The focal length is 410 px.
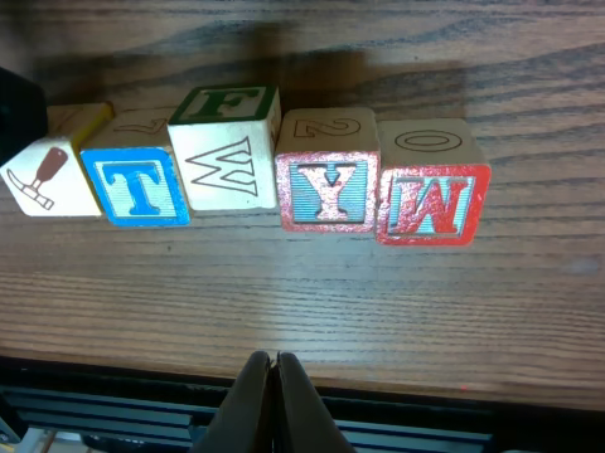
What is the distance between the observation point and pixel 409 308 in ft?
0.653

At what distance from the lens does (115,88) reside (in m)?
0.137

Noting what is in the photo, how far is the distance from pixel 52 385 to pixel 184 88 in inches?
8.98

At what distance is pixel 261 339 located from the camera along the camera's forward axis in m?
0.223

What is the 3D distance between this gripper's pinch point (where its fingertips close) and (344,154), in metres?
0.061

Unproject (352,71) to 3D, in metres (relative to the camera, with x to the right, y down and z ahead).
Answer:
(0.015, -0.049, 0.130)

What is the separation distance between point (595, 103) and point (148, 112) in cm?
14.5

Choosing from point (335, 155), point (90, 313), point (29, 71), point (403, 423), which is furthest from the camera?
point (403, 423)

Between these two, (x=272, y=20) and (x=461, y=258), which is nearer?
(x=272, y=20)

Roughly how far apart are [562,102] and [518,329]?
0.114 metres

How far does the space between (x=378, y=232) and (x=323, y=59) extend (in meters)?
0.057

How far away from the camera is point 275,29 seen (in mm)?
123

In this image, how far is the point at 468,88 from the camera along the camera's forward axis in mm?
132

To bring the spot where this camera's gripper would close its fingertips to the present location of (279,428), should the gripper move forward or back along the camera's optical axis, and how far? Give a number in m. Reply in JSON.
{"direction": "back", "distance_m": 0.025}

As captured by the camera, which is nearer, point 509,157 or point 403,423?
point 509,157

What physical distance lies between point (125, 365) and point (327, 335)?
5.28 inches

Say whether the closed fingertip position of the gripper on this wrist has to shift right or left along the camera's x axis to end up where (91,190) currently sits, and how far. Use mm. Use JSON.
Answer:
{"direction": "left", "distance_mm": 61}

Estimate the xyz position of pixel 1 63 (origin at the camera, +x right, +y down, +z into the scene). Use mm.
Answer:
(-105, -57, 133)

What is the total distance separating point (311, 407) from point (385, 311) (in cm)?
14.1

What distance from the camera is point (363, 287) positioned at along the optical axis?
192 millimetres

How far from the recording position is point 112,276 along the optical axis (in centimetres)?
19.9

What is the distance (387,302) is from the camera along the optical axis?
0.198 metres

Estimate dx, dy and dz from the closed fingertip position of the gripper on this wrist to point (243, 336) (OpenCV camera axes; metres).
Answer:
(-0.025, 0.026, 0.128)

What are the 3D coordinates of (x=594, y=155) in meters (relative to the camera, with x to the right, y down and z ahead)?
(0.098, -0.024, 0.144)

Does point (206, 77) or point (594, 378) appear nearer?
point (206, 77)

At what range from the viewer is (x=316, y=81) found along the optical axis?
133 mm

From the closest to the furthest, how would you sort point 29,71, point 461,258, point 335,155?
point 335,155 → point 29,71 → point 461,258
